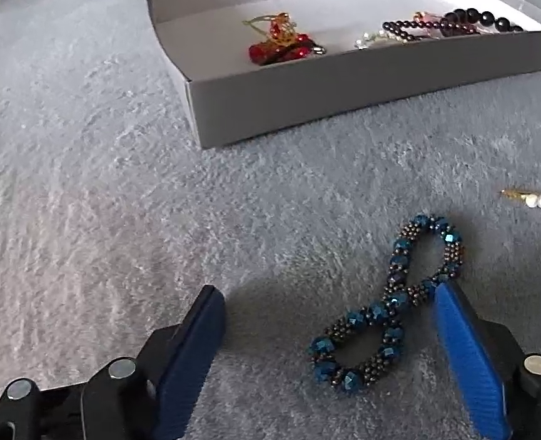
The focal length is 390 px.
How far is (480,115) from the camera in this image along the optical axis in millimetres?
184

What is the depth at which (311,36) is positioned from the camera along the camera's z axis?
0.813ft

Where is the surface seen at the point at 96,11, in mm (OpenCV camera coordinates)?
(-191, -208, 330)

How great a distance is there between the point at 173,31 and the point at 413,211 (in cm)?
22.9

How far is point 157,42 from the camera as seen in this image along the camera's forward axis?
0.175m

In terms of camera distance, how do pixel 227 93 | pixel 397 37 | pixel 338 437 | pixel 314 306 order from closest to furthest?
pixel 338 437
pixel 314 306
pixel 227 93
pixel 397 37

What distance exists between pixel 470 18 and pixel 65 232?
324 millimetres

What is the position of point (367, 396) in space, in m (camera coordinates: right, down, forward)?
(0.026, 0.051, 0.100)

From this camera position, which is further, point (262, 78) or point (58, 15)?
point (58, 15)

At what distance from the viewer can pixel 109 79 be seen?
0.228 metres

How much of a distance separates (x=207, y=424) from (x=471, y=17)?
33.2 cm

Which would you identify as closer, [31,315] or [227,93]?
[31,315]

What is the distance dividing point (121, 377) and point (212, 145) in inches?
4.65

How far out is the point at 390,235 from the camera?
0.137 metres

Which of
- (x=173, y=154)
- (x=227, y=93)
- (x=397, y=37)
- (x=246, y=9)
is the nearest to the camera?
(x=227, y=93)

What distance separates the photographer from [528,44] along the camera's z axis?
193mm

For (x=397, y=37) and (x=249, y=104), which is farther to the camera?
(x=397, y=37)

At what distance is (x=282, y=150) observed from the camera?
172 mm

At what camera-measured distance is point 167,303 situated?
12.5 cm

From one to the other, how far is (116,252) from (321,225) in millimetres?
80

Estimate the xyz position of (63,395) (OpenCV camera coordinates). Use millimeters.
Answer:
(-49, 40, 73)

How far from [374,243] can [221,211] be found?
6.0cm

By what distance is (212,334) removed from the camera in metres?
0.106
